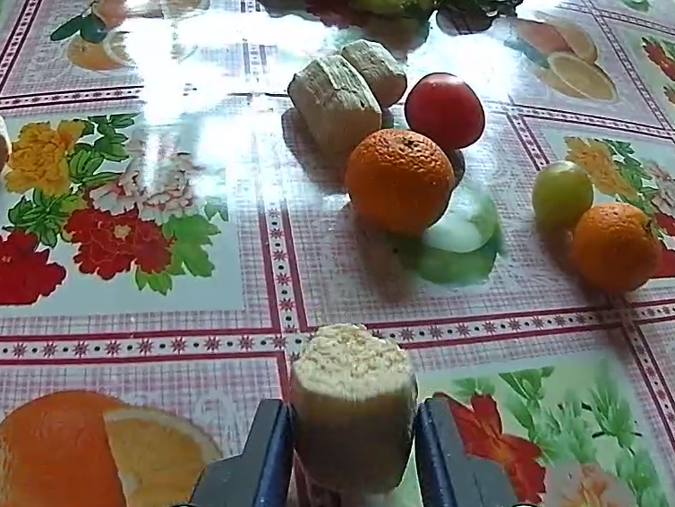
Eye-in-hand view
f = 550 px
- gripper opening for the pale cut chunk (millimetres): 24
- the pale cut chunk estimated length (millimetres): 37
- Euclidean distance the pale cut chunk at [352, 393] to the green fruit at [562, 193] (millimetres): 132
- lens-to-pale cut chunk distance (millimetres): 102
- range to the red tomato (millimetres): 206
